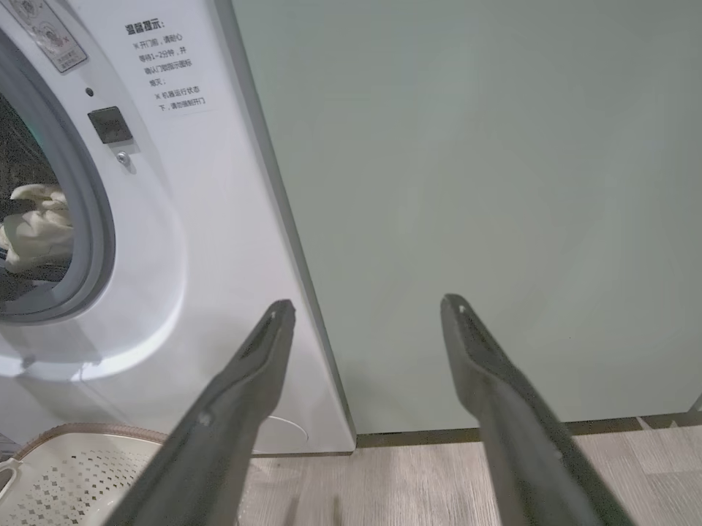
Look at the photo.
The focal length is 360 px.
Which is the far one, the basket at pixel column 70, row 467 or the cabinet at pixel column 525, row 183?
the basket

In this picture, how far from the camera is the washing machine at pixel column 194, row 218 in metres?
0.27 m

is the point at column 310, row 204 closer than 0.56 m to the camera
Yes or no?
yes

